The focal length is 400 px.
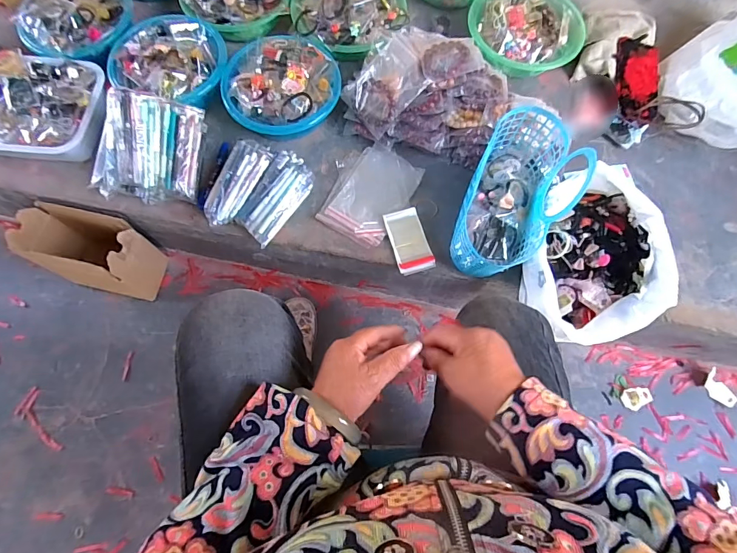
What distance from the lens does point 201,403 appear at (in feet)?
1.244

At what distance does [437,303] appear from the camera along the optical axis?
89.2cm

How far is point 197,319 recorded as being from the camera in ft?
1.310

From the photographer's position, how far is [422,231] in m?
0.749

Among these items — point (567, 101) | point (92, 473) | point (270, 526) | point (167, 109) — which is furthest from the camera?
point (567, 101)

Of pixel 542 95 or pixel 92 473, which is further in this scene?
pixel 542 95

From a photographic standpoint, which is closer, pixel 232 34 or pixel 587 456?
pixel 587 456

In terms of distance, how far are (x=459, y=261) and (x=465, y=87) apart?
325 mm

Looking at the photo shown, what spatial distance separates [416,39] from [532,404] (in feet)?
2.560

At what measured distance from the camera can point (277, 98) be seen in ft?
2.487

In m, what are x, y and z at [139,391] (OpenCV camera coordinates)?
(-0.482, 0.242, 0.843)

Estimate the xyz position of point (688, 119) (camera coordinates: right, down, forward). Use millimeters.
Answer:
(651, -320, 816)

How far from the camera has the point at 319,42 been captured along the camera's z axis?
0.808 metres

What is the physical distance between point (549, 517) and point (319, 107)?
0.730 m

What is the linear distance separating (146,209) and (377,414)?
610 millimetres

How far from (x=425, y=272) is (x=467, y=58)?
15.50 inches

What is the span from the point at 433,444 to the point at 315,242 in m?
0.405

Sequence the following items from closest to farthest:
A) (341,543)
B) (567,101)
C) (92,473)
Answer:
(341,543) < (92,473) < (567,101)

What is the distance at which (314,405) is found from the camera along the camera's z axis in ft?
1.153

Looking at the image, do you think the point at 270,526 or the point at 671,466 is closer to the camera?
the point at 270,526

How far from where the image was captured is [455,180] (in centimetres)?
80.0

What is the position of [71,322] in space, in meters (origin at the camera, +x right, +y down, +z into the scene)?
(-0.659, 0.103, 0.888)

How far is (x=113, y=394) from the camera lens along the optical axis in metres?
0.840
